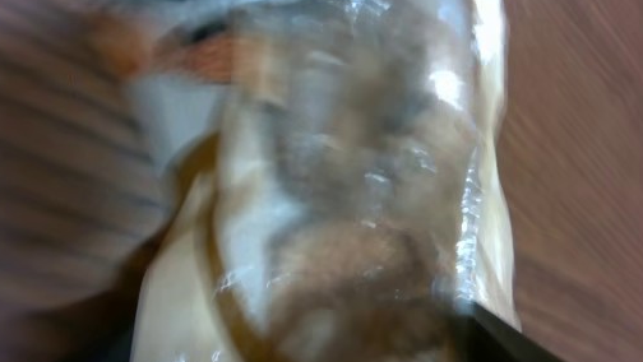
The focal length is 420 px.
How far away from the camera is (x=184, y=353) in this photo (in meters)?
0.088

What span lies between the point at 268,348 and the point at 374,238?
1.37 inches

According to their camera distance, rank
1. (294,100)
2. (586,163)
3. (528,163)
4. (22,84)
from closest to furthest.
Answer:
(22,84) → (294,100) → (528,163) → (586,163)

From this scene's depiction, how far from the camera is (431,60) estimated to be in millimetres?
131

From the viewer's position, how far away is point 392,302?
0.310 feet

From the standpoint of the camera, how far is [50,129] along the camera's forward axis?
0.292ft

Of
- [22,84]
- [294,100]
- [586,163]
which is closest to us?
[22,84]

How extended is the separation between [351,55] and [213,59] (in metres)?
0.038

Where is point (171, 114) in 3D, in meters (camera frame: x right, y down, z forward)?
(-0.036, -0.016, 0.099)

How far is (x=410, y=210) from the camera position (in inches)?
4.41

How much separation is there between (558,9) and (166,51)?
0.167m

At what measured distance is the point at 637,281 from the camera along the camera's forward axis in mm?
224

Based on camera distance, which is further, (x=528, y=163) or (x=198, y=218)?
(x=528, y=163)

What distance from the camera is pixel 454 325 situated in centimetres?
9.1

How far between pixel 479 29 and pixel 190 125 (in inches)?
4.30

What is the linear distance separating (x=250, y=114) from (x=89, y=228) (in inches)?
1.83

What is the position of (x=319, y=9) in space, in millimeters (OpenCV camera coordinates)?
(-1, -46, 110)

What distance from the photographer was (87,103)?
92mm

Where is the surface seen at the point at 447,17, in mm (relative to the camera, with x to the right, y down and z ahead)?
(41, -54, 135)

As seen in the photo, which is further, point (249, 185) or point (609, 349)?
point (609, 349)

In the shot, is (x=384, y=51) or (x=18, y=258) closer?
(x=18, y=258)

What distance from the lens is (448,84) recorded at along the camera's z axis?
5.34 inches
